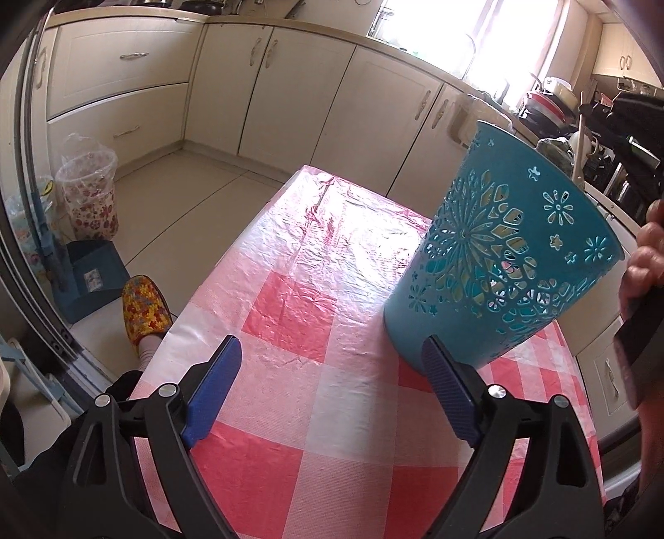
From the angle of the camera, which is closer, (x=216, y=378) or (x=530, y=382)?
(x=216, y=378)

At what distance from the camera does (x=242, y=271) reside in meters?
0.174

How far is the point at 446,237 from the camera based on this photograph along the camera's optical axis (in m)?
0.135

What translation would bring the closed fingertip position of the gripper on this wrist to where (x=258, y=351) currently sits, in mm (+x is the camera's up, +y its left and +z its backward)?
(-14, 42, -11)

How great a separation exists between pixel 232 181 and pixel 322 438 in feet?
3.845

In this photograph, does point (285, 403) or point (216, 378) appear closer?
point (216, 378)

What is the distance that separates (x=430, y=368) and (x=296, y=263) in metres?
0.135

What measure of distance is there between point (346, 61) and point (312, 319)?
3.416 ft

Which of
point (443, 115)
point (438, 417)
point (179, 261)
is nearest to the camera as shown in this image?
point (438, 417)

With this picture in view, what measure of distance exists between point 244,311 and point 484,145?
0.171 metres

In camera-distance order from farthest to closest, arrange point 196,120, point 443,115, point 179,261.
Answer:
point 196,120 > point 443,115 > point 179,261

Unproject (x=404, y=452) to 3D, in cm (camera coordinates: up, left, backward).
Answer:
(-11.2, -4.6, -12.3)

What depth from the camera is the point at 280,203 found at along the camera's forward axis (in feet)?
0.813

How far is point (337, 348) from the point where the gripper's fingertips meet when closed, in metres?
0.039

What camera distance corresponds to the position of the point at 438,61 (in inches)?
40.89

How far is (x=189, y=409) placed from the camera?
62mm

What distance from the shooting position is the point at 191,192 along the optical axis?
92.5 cm

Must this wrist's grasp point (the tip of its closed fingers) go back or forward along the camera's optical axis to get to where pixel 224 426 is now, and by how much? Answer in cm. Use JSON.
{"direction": "back", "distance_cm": 2.8}

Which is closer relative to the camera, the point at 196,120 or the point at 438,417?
the point at 438,417

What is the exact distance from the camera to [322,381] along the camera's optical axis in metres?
0.143

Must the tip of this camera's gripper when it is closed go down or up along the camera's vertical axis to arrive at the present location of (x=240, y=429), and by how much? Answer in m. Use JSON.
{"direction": "down", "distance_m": 0.046}

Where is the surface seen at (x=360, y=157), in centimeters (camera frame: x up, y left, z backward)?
(48.1, -12.8, -101.7)

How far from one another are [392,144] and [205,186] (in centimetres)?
81.8

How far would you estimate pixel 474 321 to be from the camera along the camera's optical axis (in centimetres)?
12.7

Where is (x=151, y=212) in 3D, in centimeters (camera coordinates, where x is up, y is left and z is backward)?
(21.5, 66.8, -76.8)

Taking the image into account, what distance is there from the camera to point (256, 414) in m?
0.114

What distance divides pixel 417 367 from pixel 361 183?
103.3 centimetres
